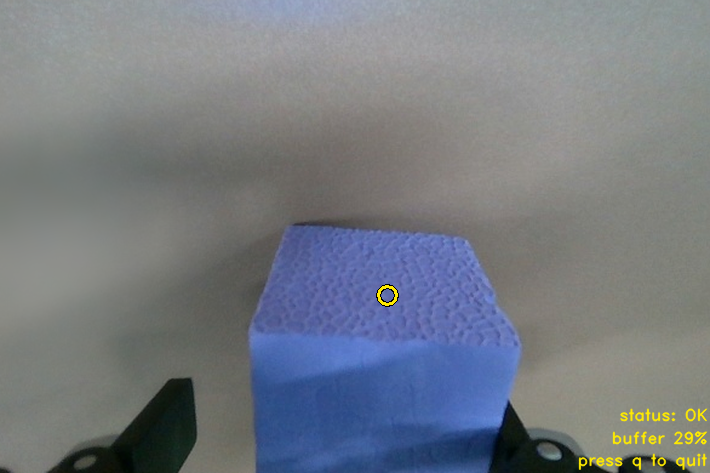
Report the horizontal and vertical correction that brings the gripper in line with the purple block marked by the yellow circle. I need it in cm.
You point straight at the purple block marked by the yellow circle after moving 1.6 cm to the right and 4.4 cm up.
